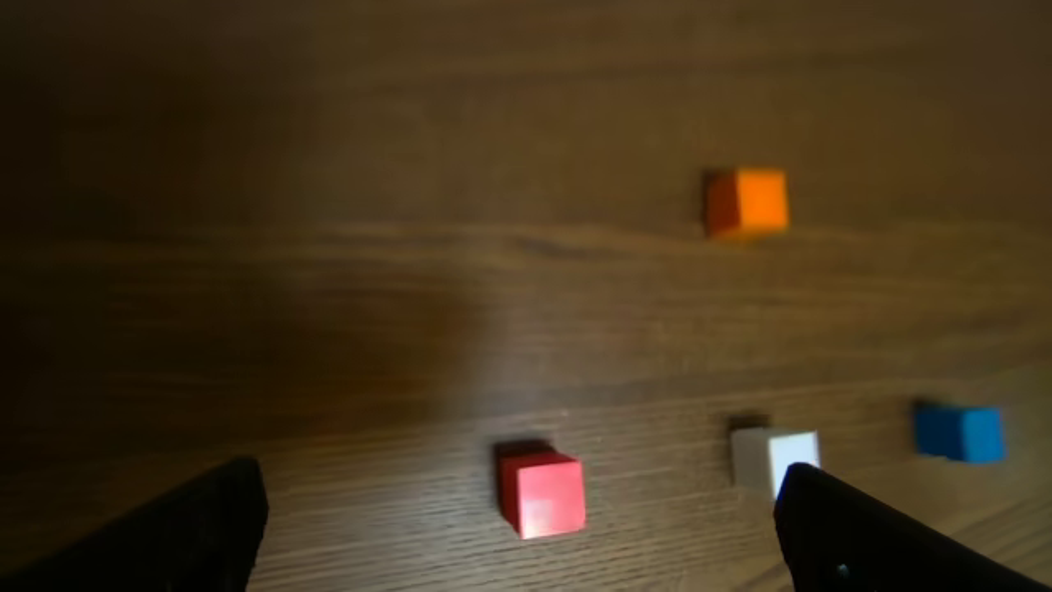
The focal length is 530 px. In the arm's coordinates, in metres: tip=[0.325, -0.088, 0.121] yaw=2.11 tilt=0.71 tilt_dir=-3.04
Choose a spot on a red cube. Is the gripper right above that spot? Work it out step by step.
Red cube: at (543, 477)
Where the gripper would land: (427, 432)
Gap right in the picture ≈ 0.042 m
Gap up in the picture ≈ -0.015 m
Picture right, in the arm's axes = (cos(yaw), sin(yaw)) = (cos(2.11), sin(2.11)) = (-0.513, 0.858)
Picture up, in the arm's axes = (-sin(yaw), cos(yaw)) = (-0.858, -0.513)
Move = gap right × picture right + gap up × picture up = 0.042 × (-0.513, 0.858) + (-0.015) × (-0.858, -0.513) = (-0.009, 0.044) m
Target = tip + move = (0.325, -0.088) + (-0.009, 0.044) = (0.316, -0.044) m
Length of the move = √((-0.009)² + 0.044²) = 0.045 m
Lined up (within 0.02 m)? 0.045 ≥ 0.02, so no
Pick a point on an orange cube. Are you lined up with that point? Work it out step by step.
Orange cube: at (747, 206)
Where the gripper would land: (427, 432)
Gap right in the picture ≈ 0.142 m
Gap up in the picture ≈ 0.105 m
Picture right, in the arm's axes = (cos(yaw), sin(yaw)) = (cos(2.11), sin(2.11)) = (-0.513, 0.858)
Picture up, in the arm's axes = (-sin(yaw), cos(yaw)) = (-0.858, -0.513)
Move = gap right × picture right + gap up × picture up = 0.142 × (-0.513, 0.858) + 0.105 × (-0.858, -0.513) = (-0.163, 0.068) m
Target = tip + move = (0.325, -0.088) + (-0.163, 0.068) = (0.162, -0.020) m
Length of the move = √((-0.163)² + 0.068²) = 0.177 m
Lined up (within 0.02 m)? 0.177 ≥ 0.02, so no
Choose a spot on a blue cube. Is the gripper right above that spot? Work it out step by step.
Blue cube: at (959, 433)
Where the gripper would land: (427, 432)
Gap right in the picture ≈ 0.266 m
Gap up in the picture ≈ 0.000 m
Picture right, in the arm's axes = (cos(yaw), sin(yaw)) = (cos(2.11), sin(2.11)) = (-0.513, 0.858)
Picture up, in the arm's axes = (-sin(yaw), cos(yaw)) = (-0.858, -0.513)
Move = gap right × picture right + gap up × picture up = 0.266 × (-0.513, 0.858) + 0.000 × (-0.858, -0.513) = (-0.136, 0.228) m
Target = tip + move = (0.325, -0.088) + (-0.136, 0.228) = (0.189, 0.140) m
Length of the move = √((-0.136)² + 0.228²) = 0.265 m
Lined up (within 0.02 m)? 0.265 ≥ 0.02, so no
